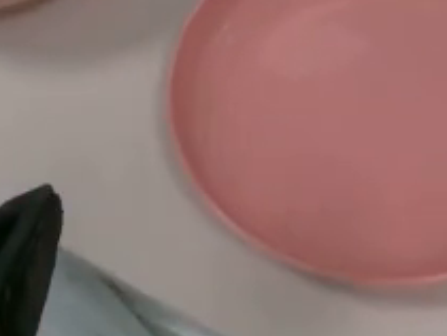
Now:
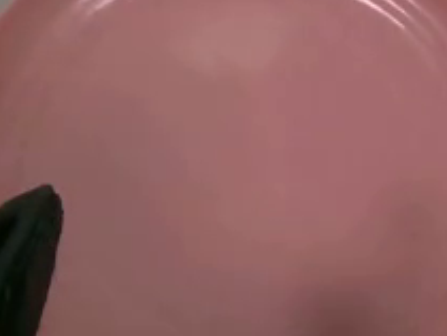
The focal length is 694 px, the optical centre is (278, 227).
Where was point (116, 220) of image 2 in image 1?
[296, 136]
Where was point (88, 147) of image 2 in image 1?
[278, 84]
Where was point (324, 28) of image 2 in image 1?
out of view
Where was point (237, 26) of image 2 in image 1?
[399, 15]
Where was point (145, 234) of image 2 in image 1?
[317, 150]
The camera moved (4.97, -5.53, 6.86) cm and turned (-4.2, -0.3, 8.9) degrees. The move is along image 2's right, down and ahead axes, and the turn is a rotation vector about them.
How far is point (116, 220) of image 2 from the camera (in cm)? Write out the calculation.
Match in image 1: (296, 136)
Lens distortion: small
With the camera's turn undone = (296, 136) rotated by (4.2, 0.3, -8.9) degrees = (281, 82)
Shift in x = 281 − 116 = 165 px
Pixels from centre = 281 − 278 = 3 px
Depth = (focal length × move right − pixels from centre × move ahead) / shift = (694 × 4.97 − 3 × 6.86) / 165 = (3449.18 − 20.58) / 165 = 3428.6 / 165 = 20.8 cm
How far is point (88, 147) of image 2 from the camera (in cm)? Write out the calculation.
Match in image 1: (278, 84)
Lens distortion: small
With the camera's turn undone = (278, 84) rotated by (4.2, 0.3, -8.9) degrees = (255, 32)
Shift in x = 255 − 88 = 167 px
Pixels from centre = 255 − 278 = -23 px
Depth = (focal length × move right − pixels from centre × move ahead) / shift = (694 × 4.97 − (-23) × 6.86) / 167 = (3449.18 − (-157.78)) / 167 = 3606.96 / 167 = 21.6 cm
